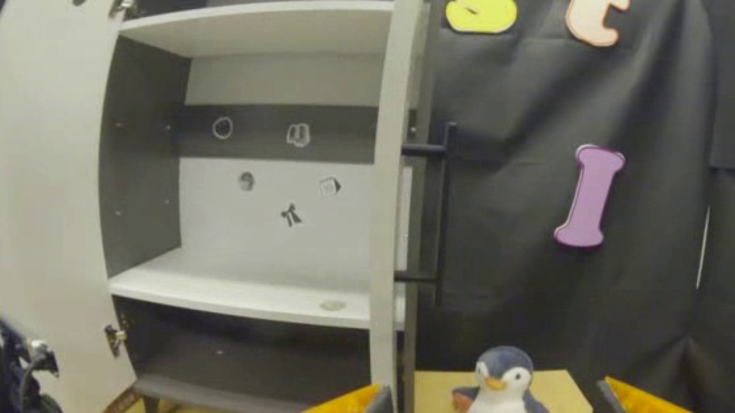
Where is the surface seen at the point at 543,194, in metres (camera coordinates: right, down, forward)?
(0.441, -0.039, 0.988)

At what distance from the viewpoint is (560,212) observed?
985 mm

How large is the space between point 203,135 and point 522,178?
75.9 centimetres

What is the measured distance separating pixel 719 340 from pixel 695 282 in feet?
0.708

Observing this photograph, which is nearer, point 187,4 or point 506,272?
point 187,4

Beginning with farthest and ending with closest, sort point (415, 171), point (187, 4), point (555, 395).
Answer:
point (555, 395), point (187, 4), point (415, 171)

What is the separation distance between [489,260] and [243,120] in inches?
27.77

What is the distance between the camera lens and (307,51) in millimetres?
733

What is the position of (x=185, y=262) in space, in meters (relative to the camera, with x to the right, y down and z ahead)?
(-0.363, 0.113, 0.753)

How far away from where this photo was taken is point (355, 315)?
0.579 metres

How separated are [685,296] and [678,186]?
378mm

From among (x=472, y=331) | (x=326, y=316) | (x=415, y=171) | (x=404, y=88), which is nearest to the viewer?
(x=404, y=88)

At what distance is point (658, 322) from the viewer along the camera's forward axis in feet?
3.116

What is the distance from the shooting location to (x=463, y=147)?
3.315 feet

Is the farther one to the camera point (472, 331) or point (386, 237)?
point (472, 331)

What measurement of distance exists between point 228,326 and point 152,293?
35.1cm

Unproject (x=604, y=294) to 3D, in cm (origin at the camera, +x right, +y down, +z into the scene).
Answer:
(63.9, 27.7, 98.4)

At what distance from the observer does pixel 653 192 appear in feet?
3.016

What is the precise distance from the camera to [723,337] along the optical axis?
76.6cm

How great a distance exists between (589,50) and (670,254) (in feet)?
2.246

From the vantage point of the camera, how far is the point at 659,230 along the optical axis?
0.921 m

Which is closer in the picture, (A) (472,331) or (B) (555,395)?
(B) (555,395)

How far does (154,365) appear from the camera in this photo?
0.715 metres
